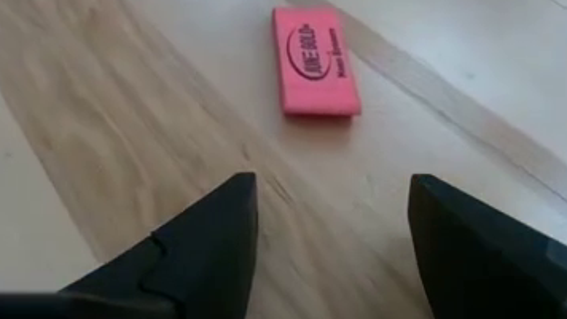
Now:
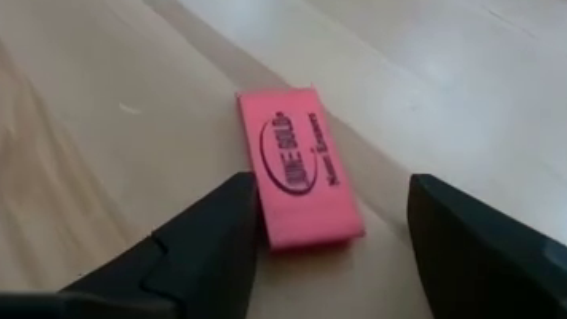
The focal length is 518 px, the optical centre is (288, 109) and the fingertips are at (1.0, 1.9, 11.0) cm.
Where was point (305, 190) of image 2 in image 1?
[318, 77]
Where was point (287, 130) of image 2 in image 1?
[310, 37]
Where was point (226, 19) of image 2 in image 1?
out of view
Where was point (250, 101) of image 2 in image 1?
[283, 14]
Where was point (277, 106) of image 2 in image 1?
[305, 19]
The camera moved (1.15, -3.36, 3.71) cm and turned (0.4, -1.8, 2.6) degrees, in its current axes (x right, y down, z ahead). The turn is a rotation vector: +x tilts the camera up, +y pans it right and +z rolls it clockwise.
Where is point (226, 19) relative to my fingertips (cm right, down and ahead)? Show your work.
Same point in image 1: out of view, so can't triangulate
Depth ≈ 16.4 cm
Right of the camera = (x − centre x) × depth / focal length = (226 − 288) × 16.4 / 518 = -2.0 cm
Down from the camera = (y − centre y) × depth / focal length = (19 − 109) × 16.4 / 518 = -2.8 cm
Offset = (right, down, depth) − fingertips = (-2.0, -2.8, 16.4) − (1.0, 1.9, 11.0) = (-3.0, -4.7, 5.4) cm
Between the fingers? no
